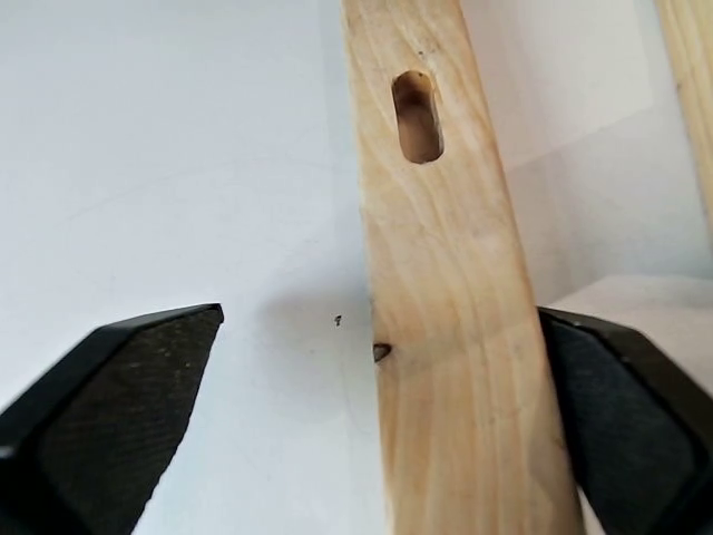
How far is the spot at x=169, y=250 located from the spot at x=436, y=293? (Unit: meters) Round it. Number only. 0.10
How far away does the spot at x=347, y=376 sit from the point where this was shot? (Unit: meters) Round it. Number only. 0.11
Which one's nearer, the spot at x=489, y=243 or the spot at x=697, y=396? spot at x=697, y=396
What depth does the camera see the spot at x=414, y=359 at? (Unit: meters) Round it. Number only. 0.07
